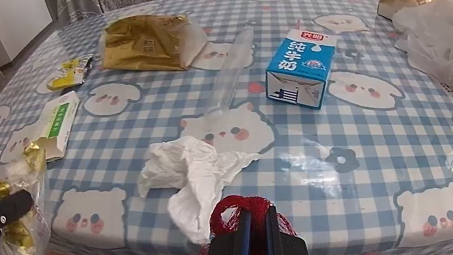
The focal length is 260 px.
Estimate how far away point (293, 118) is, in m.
0.278
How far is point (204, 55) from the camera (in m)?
0.365
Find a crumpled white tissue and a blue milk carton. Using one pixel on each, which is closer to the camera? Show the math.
Crumpled white tissue: pixel (186, 172), depth ~ 22.4 cm
Blue milk carton: pixel (300, 65), depth ~ 26.6 cm
Depths: 22.4 < 26.6
Answer: crumpled white tissue
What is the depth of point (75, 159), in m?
0.256
